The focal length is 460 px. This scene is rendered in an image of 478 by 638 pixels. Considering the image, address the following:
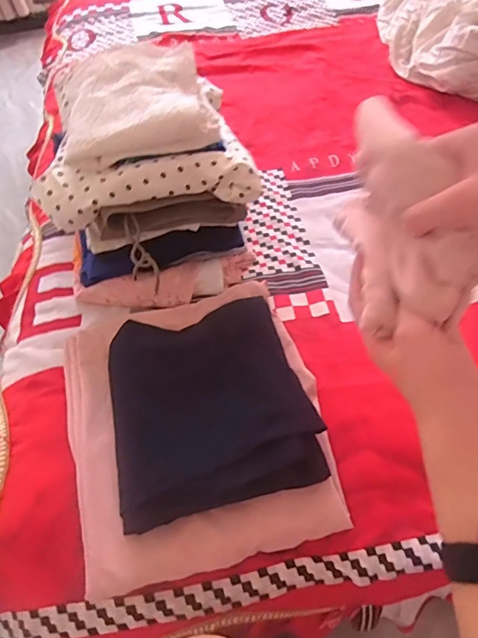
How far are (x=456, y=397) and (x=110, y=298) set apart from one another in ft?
1.72

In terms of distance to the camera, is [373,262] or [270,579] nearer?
[373,262]

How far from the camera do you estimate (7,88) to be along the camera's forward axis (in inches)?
86.18

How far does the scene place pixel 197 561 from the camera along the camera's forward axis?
1.557 feet

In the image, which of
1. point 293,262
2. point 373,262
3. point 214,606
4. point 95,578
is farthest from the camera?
point 293,262

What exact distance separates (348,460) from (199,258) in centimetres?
37.7

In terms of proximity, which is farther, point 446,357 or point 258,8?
point 258,8

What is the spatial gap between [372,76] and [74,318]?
0.93 meters

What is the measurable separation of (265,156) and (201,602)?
0.78 meters

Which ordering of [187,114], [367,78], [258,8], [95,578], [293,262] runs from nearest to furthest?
[95,578] → [187,114] → [293,262] → [367,78] → [258,8]

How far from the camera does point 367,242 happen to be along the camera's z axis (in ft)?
1.28

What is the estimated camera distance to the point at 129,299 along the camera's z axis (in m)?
0.70

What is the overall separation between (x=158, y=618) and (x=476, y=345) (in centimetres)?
52.6

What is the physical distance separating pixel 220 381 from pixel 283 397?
0.278ft

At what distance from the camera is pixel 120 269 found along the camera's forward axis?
70.3 centimetres

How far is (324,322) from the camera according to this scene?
0.68 m

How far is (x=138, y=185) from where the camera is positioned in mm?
605

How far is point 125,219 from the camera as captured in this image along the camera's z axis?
2.038ft

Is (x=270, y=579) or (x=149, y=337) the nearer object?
(x=270, y=579)

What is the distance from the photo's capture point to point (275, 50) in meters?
1.20

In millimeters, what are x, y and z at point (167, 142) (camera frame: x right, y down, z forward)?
(-96, -237, 613)

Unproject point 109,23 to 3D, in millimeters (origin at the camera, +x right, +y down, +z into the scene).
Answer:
(-395, -897, 1384)

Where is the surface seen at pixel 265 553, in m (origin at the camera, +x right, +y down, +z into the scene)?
(0.029, 0.258, 0.501)
